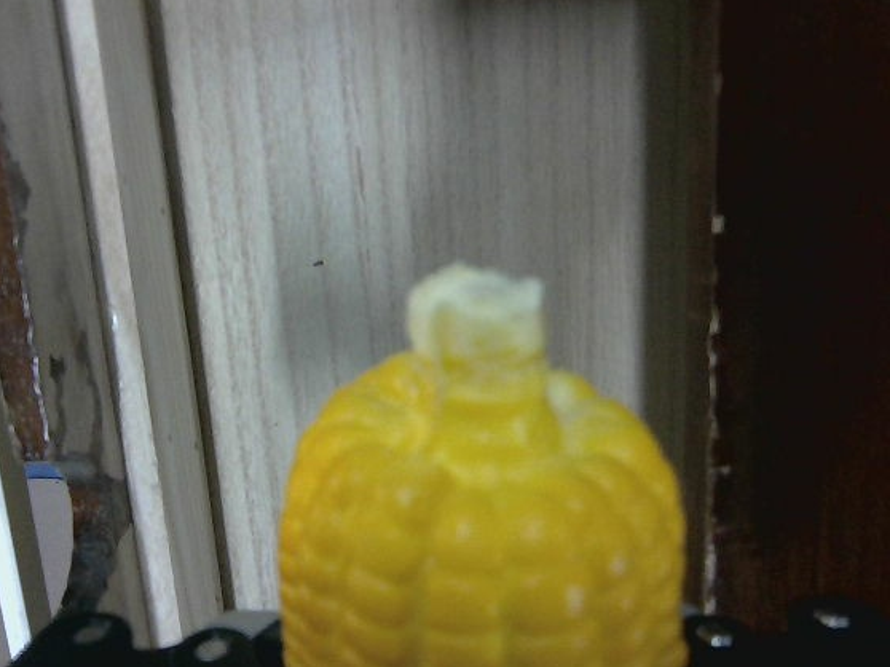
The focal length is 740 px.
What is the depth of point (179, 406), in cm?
21.0
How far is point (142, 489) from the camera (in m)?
0.190
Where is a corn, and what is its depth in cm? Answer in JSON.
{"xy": [484, 520], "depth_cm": 10.8}
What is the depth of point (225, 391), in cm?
22.7
